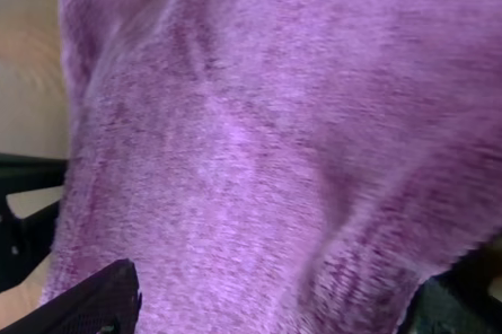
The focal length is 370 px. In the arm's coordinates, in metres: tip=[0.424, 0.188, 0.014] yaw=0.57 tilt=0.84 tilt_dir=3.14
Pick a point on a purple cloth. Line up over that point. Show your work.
Purple cloth: pixel (340, 104)
Where the gripper would land: (326, 267)
Error right in the picture ≈ 0.004 m
Error up in the picture ≈ 0.049 m
Picture right, in the arm's axes = (cos(yaw), sin(yaw)) = (cos(0.57), sin(0.57)) = (0.842, 0.540)
Picture up, in the arm's axes = (-sin(yaw), cos(yaw)) = (-0.540, 0.842)
Move = error right × picture right + error up × picture up = 0.004 × (0.842, 0.540) + 0.049 × (-0.540, 0.842) = (-0.023, 0.043) m
New position = tip + move = (0.424, 0.188) + (-0.023, 0.043) = (0.401, 0.231) m
Distance to move = √((-0.023)² + 0.043²) = 0.049 m
Lined up before moving (within 0.02 m)? 0.049 ≥ 0.02, so no
